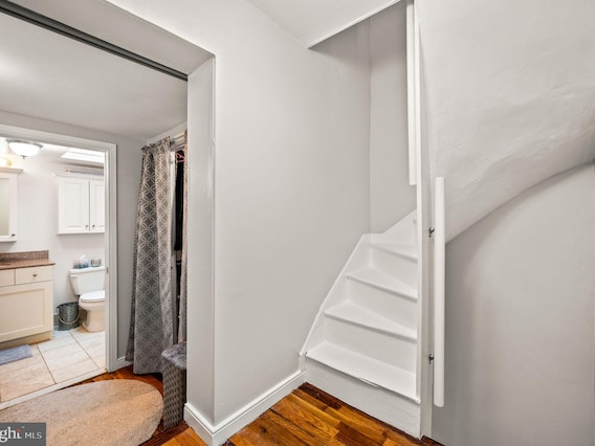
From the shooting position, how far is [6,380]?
266cm

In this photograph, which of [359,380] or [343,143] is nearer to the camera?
[359,380]

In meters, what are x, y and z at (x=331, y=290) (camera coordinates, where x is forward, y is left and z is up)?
(1.89, -0.24, -0.46)

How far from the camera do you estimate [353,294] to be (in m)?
1.95

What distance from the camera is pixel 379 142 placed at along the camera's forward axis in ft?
7.58

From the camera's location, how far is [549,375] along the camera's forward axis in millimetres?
1773

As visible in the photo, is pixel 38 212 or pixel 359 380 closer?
pixel 359 380

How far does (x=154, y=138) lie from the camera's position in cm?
287

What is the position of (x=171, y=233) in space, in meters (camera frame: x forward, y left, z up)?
(2.58, 1.14, -0.10)

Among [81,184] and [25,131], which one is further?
[81,184]

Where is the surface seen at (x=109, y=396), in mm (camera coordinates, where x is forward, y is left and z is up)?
(2387, 1554, -1439)

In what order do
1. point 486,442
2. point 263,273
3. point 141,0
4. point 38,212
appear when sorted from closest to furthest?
point 141,0 < point 263,273 < point 486,442 < point 38,212

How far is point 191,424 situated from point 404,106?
8.12 feet

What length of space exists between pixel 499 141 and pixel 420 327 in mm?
1079

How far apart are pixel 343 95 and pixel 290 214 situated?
1016 millimetres

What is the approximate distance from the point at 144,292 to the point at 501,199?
3089 millimetres

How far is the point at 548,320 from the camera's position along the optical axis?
5.84 ft

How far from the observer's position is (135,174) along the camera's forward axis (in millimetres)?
2928

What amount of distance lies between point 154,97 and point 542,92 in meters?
2.34

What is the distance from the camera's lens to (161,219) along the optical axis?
2.65m

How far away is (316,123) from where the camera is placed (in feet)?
5.74

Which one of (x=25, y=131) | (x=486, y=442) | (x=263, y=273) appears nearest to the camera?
(x=263, y=273)

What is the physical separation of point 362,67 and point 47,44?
6.49 feet
